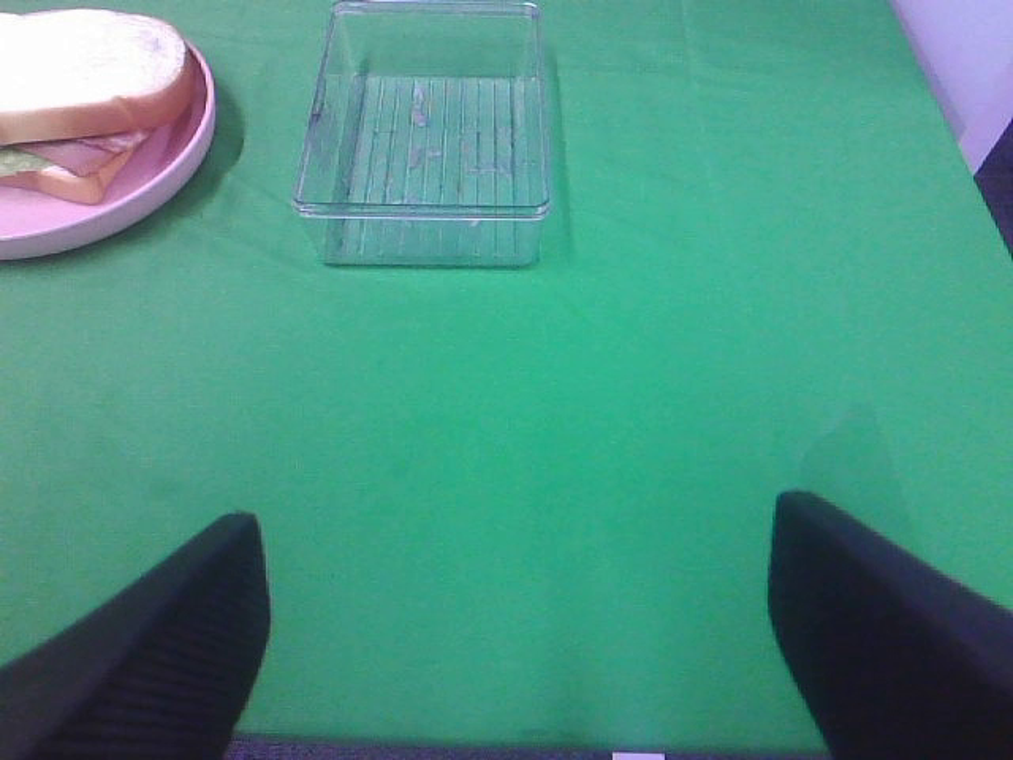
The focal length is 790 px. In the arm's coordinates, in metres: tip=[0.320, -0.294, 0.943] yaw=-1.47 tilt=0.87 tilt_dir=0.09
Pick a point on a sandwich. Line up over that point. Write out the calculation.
Sandwich: at (87, 89)
Spot straight below the gripper: (480, 700)
Error right in the picture ≈ -0.223 m
Error up in the picture ≈ 0.313 m
Picture right, in the arm's axes = (cos(yaw), sin(yaw)) = (cos(-1.47), sin(-1.47)) = (0.101, -0.995)
Picture up, in the arm's axes = (-sin(yaw), cos(yaw)) = (0.995, 0.101)
Move = error right · picture right + error up · picture up = -0.223 · (0.101, -0.995) + 0.313 · (0.995, 0.101) = (0.289, 0.253) m
New position = tip + move = (0.320, -0.294) + (0.289, 0.253) = (0.609, -0.041) m
Length of the move = √(0.289² + 0.253²) = 0.384 m
Lined up before moving (within 0.02 m)? 0.384 ≥ 0.02, so no
